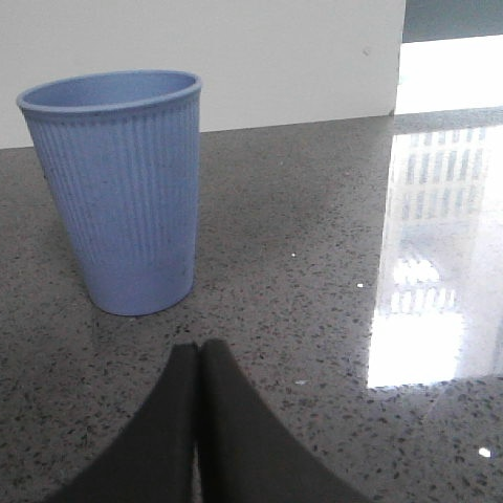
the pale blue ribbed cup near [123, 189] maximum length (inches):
4.9
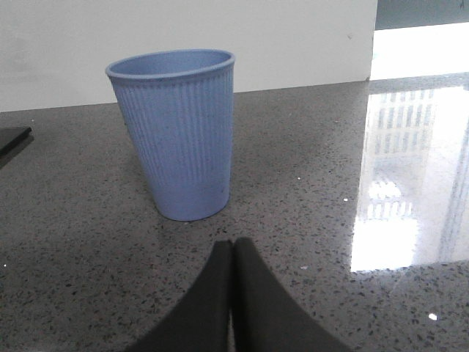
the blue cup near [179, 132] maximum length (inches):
4.9
